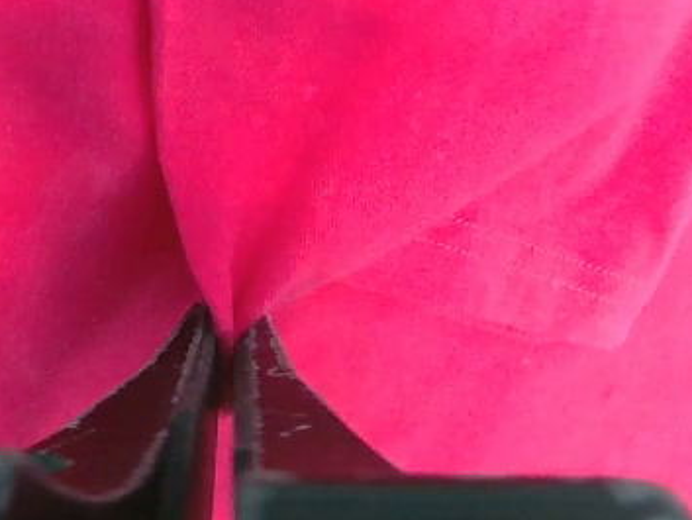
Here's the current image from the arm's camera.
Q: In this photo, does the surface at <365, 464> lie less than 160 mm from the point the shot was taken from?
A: yes
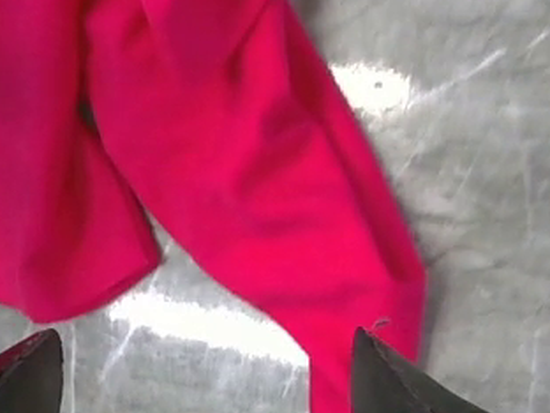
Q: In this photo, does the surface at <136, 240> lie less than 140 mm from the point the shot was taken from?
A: no
